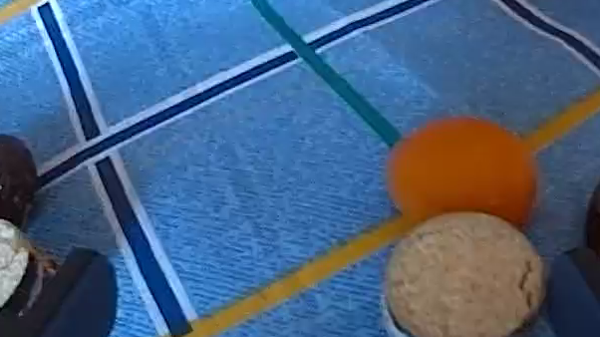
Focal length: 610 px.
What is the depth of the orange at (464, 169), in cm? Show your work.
True size ≈ 3.7 cm
Opposite edges: (387, 165), (535, 174)
Apparent size = √((535 − 387)² + (174 − 165)²) = 148 px
Depth = focal length × true size ÷ apparent size = 610 × 3.7 ÷ 148 = 15.2 cm
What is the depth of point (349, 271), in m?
0.151
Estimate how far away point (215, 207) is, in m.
0.169
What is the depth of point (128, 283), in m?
0.154
